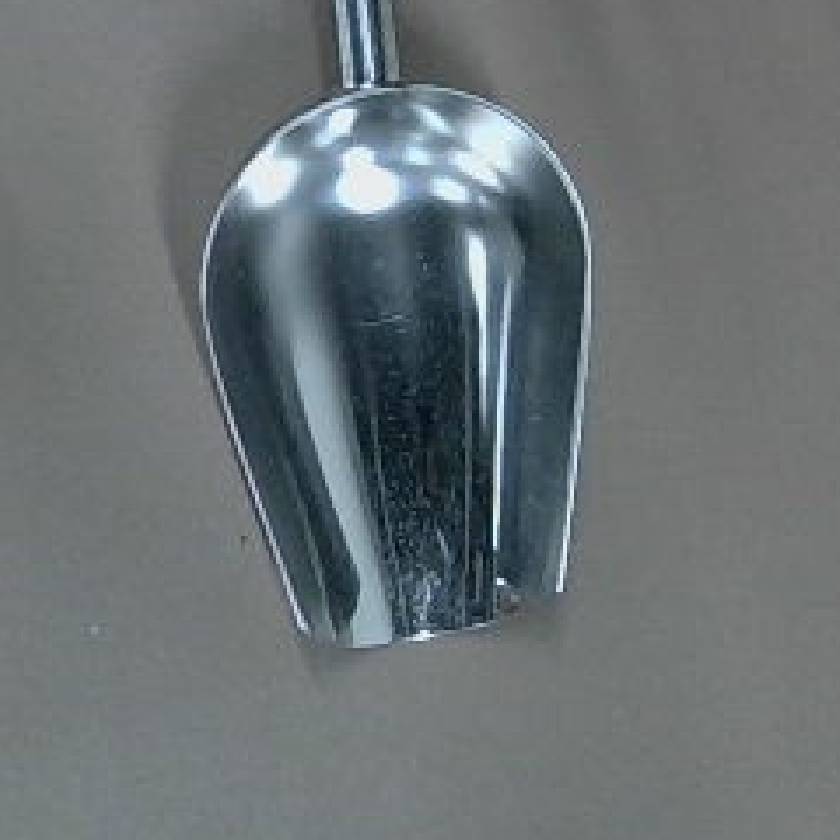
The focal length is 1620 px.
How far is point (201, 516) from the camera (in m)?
0.425
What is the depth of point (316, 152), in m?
0.388
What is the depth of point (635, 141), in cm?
44.0
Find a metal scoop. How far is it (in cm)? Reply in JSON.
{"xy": [397, 250], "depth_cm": 40.1}
